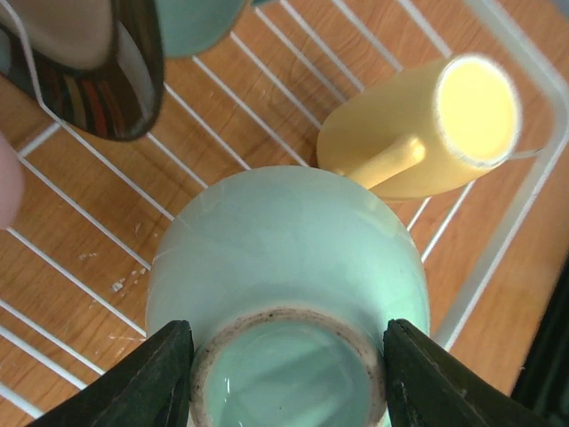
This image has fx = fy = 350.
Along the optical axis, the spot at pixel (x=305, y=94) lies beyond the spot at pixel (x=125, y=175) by 4.7 cm.
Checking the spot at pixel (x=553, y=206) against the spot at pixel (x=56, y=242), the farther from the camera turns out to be the spot at pixel (x=553, y=206).
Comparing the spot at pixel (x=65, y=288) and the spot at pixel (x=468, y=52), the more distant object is the spot at pixel (x=468, y=52).
